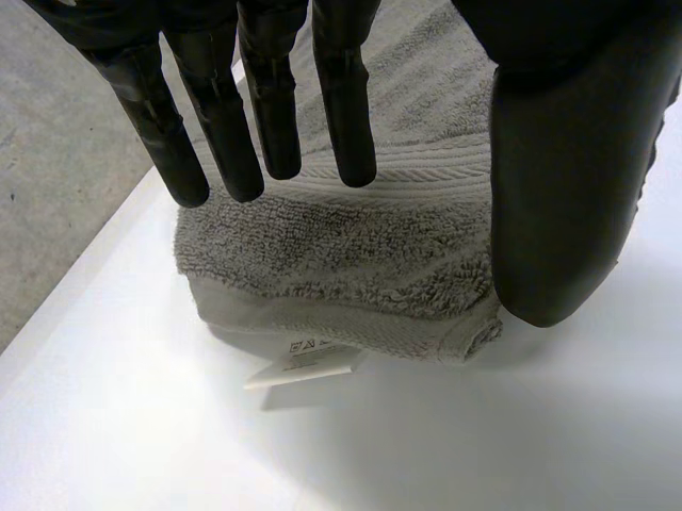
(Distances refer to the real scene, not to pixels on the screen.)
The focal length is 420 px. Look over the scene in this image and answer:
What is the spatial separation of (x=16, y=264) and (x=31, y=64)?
25.0 cm

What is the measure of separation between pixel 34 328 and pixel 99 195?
0.191 m

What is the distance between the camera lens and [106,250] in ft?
1.679

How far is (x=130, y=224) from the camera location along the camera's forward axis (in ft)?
1.729

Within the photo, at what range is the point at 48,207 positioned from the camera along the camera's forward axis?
53.0 cm

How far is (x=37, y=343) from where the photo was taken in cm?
45.2

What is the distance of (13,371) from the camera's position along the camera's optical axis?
0.443 m

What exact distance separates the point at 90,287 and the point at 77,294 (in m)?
0.021

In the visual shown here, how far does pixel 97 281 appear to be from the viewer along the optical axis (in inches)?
18.59

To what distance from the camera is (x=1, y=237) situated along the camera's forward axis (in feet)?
1.635

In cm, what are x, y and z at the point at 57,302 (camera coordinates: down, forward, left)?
(5.2, 49.4, 34.0)

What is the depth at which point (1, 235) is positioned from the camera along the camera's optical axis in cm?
49.8

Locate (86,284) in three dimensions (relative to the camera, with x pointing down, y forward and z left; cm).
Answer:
(3.0, 47.8, 29.4)

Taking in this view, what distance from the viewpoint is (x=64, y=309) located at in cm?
47.1

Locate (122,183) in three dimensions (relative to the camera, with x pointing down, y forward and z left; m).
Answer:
(-0.107, 0.589, 0.312)
